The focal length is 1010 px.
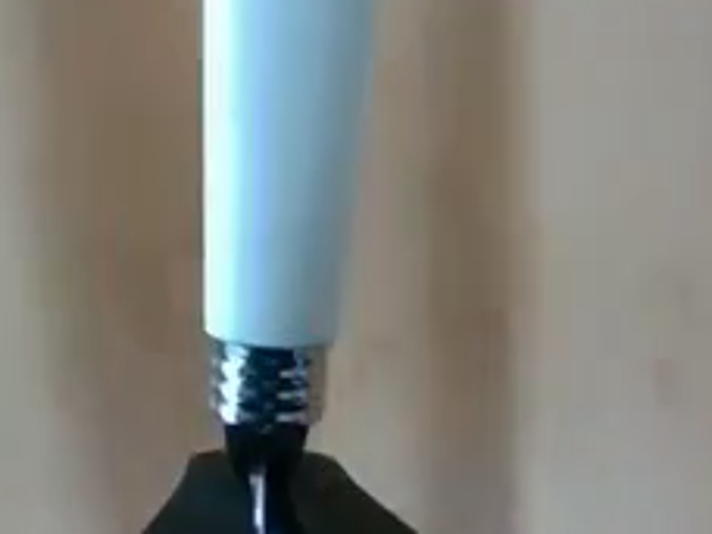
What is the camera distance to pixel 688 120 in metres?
0.172

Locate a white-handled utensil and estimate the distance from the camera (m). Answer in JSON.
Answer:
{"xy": [270, 57], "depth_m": 0.085}

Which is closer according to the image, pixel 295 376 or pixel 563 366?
pixel 295 376

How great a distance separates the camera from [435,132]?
0.564 feet

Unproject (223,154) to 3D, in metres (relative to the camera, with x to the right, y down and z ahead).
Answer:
(-0.012, -0.010, 0.088)

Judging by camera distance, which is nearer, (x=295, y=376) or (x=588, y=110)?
(x=295, y=376)

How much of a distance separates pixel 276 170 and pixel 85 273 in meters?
0.097

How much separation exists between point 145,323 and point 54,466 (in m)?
0.032

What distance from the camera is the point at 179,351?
0.176m

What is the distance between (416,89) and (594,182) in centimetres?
3.2

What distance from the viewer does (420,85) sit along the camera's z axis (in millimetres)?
171

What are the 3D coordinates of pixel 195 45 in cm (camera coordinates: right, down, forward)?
(-2.7, -3.7, 17.0)

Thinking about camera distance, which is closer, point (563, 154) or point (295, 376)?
point (295, 376)

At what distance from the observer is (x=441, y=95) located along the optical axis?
171 millimetres

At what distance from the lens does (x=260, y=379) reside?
3.61 inches

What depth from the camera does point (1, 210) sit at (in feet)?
0.568

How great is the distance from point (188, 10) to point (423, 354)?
7.0 cm

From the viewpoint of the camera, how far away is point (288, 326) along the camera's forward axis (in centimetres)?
9.1
